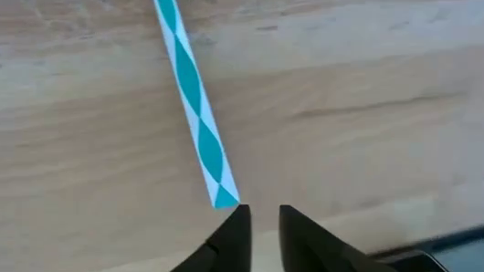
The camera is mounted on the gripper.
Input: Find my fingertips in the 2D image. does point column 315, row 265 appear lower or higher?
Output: lower
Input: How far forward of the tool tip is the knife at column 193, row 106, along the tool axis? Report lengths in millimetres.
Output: around 32 millimetres
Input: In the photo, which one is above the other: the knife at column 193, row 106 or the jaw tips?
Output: the knife at column 193, row 106
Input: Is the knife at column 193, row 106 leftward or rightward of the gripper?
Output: left
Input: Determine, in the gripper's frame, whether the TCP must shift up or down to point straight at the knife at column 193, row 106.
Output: up
